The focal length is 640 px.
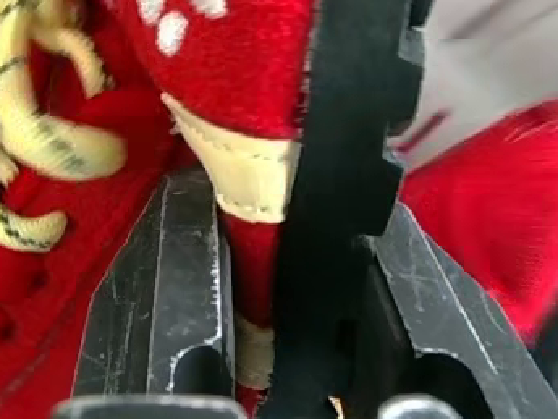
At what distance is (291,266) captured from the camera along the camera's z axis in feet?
0.236

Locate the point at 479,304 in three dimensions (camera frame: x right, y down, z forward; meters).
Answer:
(0.021, 0.010, 0.070)

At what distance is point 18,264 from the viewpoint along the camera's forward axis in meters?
0.099

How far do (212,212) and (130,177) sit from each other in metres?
0.025

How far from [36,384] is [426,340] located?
73 millimetres

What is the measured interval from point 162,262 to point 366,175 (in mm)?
23

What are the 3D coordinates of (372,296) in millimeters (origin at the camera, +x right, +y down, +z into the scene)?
(10, 9, 71)

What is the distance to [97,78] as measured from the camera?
0.279 ft

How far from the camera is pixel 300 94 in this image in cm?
6.1

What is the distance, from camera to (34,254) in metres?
0.099

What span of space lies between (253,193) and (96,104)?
0.032 meters

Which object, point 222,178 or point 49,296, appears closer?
point 222,178

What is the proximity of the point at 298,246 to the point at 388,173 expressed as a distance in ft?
0.042

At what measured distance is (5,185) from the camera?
0.095 metres

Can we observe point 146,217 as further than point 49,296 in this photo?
No

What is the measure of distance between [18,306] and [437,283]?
68 mm

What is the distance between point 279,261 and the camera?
0.072 metres

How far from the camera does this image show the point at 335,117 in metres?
0.062

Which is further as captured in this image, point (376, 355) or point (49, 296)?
point (49, 296)

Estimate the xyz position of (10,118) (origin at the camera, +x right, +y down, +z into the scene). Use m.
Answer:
(-0.037, -0.012, 0.085)

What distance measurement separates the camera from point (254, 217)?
0.069 meters
